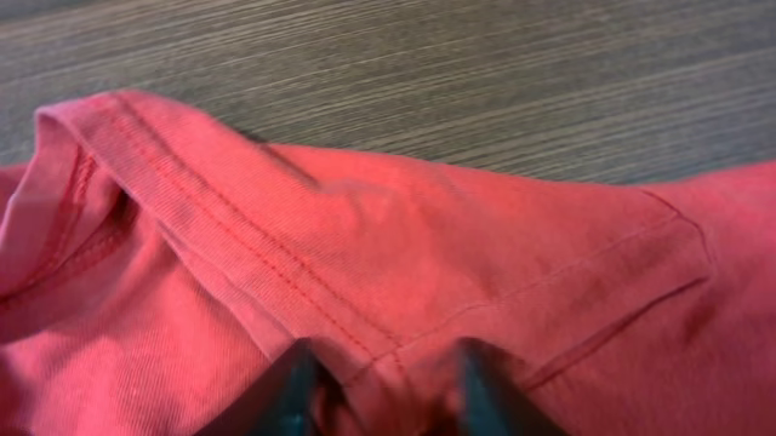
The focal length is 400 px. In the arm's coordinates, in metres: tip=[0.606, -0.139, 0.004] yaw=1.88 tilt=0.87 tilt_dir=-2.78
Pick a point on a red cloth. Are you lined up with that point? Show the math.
Red cloth: pixel (203, 246)
Where the gripper would land if lowered straight down: (385, 359)
Offset right in the image ≈ -0.048 m
Offset up in the image ≈ 0.027 m
Image right, in the arm's axes = (cos(yaw), sin(yaw)) = (cos(1.88), sin(1.88)) = (-0.304, 0.953)
Image up, in the arm's axes = (-sin(yaw), cos(yaw)) = (-0.953, -0.304)
Move = offset right × image right + offset up × image up = -0.048 × (-0.304, 0.953) + 0.027 × (-0.953, -0.304) = (-0.011, -0.054) m
New position = tip + move = (0.606, -0.139) + (-0.011, -0.054) = (0.595, -0.193) m
Length of the move = √((-0.011)² + (-0.054)²) = 0.055 m
Lined up (within 0.02 m)? 0.055 ≥ 0.02, so no
